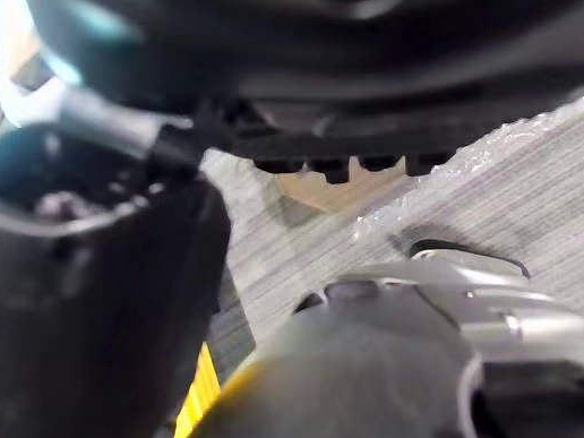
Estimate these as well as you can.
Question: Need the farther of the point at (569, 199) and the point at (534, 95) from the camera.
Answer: the point at (569, 199)

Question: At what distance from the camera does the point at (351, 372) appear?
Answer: 0.067 m

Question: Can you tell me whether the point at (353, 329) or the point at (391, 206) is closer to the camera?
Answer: the point at (353, 329)

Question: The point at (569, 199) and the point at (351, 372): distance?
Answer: 0.642 m

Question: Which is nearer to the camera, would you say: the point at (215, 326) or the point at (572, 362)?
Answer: the point at (572, 362)

